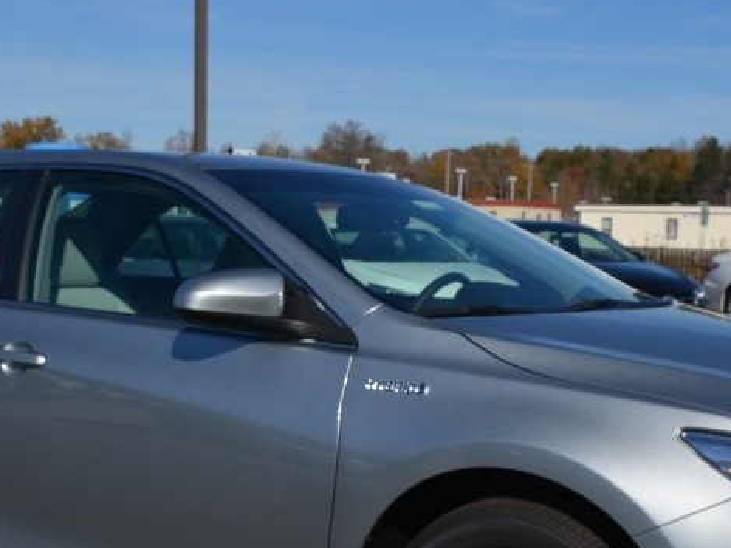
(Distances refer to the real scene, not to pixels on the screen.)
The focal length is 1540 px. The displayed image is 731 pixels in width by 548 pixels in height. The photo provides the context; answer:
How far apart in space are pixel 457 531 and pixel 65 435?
1.34 metres

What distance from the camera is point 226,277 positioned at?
412 centimetres

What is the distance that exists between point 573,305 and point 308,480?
3.55 feet

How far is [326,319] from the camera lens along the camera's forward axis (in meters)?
4.14

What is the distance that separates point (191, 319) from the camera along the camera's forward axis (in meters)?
4.18

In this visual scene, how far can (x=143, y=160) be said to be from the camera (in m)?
4.84

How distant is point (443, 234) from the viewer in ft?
16.2

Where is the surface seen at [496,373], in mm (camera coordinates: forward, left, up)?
(3832, -327, -249)

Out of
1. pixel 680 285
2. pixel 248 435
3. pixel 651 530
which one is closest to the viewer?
pixel 651 530

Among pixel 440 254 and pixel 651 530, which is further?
pixel 440 254

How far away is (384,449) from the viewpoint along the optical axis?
3.87 meters

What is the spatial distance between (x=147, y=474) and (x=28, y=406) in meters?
0.51

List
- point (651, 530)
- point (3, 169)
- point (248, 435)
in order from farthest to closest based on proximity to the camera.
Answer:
point (3, 169) > point (248, 435) > point (651, 530)

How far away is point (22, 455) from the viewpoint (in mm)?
4587

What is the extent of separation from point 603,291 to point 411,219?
2.16 feet

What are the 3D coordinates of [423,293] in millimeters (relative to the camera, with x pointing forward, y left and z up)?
(4336, -164, -55)

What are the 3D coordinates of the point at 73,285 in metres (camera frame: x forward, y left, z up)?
(4.73, 0.90, -0.04)

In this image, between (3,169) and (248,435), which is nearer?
(248,435)

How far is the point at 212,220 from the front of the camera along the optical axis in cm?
456

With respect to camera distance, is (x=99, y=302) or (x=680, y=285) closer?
(x=99, y=302)

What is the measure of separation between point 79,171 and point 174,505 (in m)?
1.25

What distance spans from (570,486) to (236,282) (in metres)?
1.08

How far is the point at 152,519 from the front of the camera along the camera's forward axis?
4.31 m
